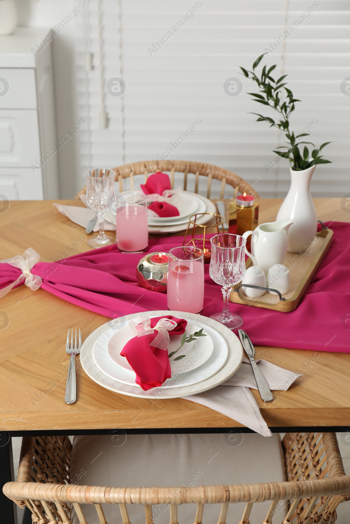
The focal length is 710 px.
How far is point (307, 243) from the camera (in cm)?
161.8
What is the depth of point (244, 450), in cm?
138.3
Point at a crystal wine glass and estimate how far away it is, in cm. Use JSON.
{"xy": [227, 272], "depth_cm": 134.9}
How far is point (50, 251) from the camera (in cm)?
165.2
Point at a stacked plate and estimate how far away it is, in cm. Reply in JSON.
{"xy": [186, 370], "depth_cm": 120.6}
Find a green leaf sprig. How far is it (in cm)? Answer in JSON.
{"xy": [285, 112], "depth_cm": 149.9}
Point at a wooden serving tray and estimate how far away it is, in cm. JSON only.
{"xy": [297, 275], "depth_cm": 150.9}
